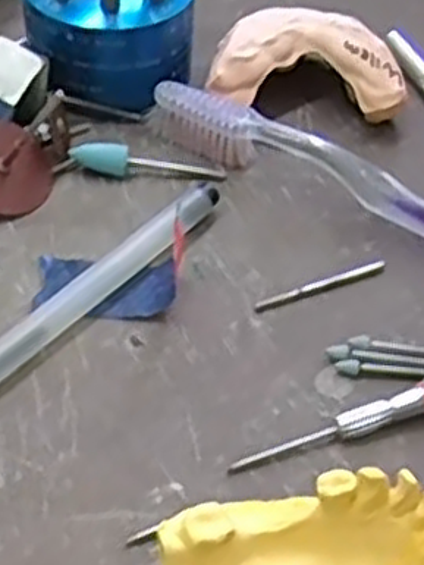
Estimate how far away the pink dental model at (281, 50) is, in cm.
34.2
